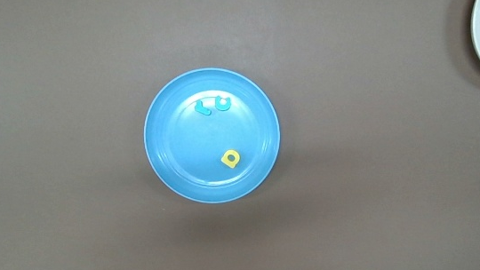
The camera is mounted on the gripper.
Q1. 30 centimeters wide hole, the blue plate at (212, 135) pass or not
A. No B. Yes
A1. B

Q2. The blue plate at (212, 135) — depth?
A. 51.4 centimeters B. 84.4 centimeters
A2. A

